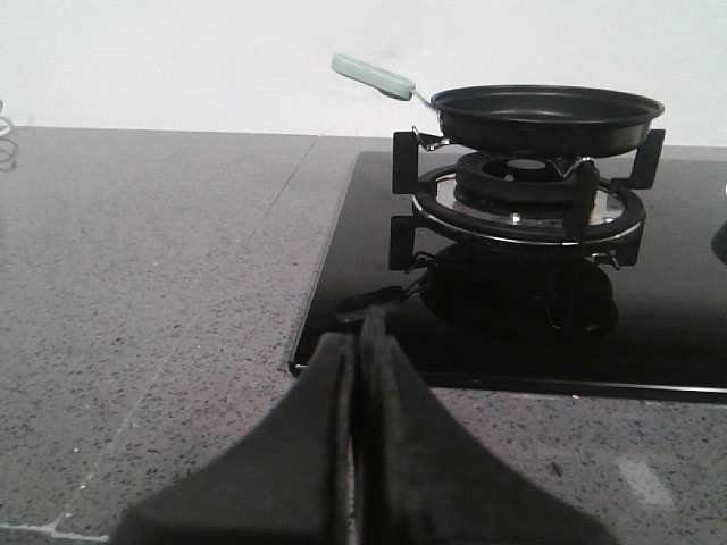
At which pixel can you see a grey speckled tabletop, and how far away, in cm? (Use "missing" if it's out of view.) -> [148, 285], 33.4 centimeters
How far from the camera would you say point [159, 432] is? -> I'd say 22.0 centimeters.
